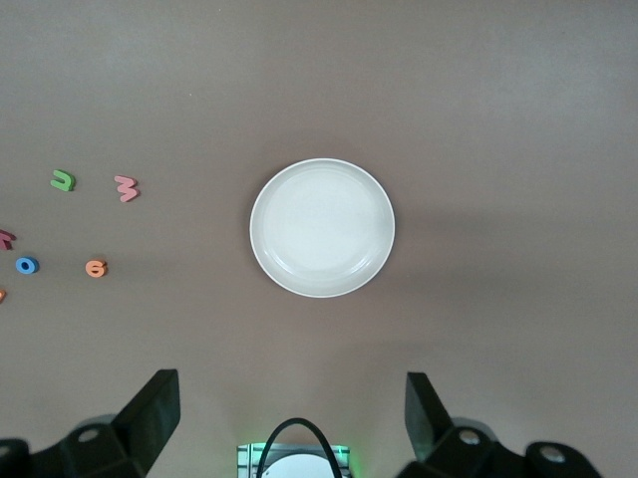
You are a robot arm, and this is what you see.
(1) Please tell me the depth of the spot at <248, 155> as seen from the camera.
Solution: Around 51.6 centimeters.
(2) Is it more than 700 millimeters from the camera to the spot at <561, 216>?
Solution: No.
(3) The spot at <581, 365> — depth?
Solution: Around 64.0 centimeters.
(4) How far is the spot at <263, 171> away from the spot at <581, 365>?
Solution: Around 60.9 centimeters.
